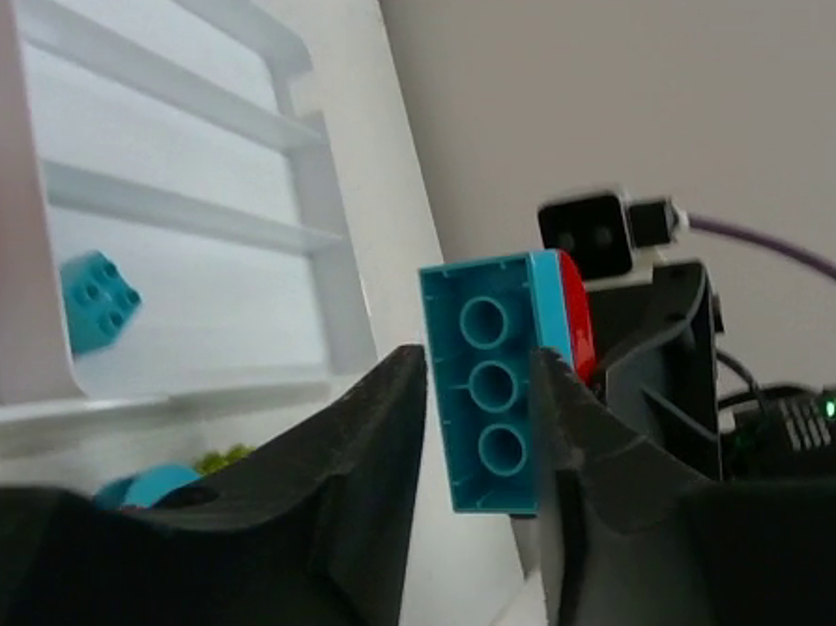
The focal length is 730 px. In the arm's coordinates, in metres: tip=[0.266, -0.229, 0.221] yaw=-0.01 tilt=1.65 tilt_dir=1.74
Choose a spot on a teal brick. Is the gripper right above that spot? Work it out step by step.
Teal brick: at (489, 408)
Spot straight below the gripper: left of the image
Gap right in the image ≈ 0.030 m
Gap up in the image ≈ 0.015 m
Image right, in the arm's axes = (cos(yaw), sin(yaw)) = (cos(-0.01), sin(-0.01)) = (1.000, -0.010)
Image up, in the arm's axes = (-sin(yaw), cos(yaw)) = (0.010, 1.000)
Move = gap right * image right + gap up * image up = 0.030 * (1.000, -0.010) + 0.015 * (0.010, 1.000) = (0.030, 0.015) m
New position = tip + move = (0.266, -0.229) + (0.030, 0.015) = (0.296, -0.214) m
Distance to move = sqrt(0.030^2 + 0.015^2) = 0.034 m
Lined up (within 0.02 m)? 0.034 >= 0.02, so no
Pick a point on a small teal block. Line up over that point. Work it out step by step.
Small teal block: at (96, 299)
Spot straight below the gripper: left of the image
Gap right in the image ≈ 0.017 m
Gap up in the image ≈ 0.126 m
Image right, in the arm's axes = (cos(yaw), sin(yaw)) = (cos(-0.01), sin(-0.01)) = (1.000, -0.010)
Image up, in the arm's axes = (-sin(yaw), cos(yaw)) = (0.010, 1.000)
Move = gap right * image right + gap up * image up = 0.017 * (1.000, -0.010) + 0.126 * (0.010, 1.000) = (0.018, 0.126) m
New position = tip + move = (0.266, -0.229) + (0.018, 0.126) = (0.284, -0.103) m
Distance to move = sqrt(0.018^2 + 0.126^2) = 0.127 m
Lined up already (within 0.02 m)? 0.127 >= 0.02, so no
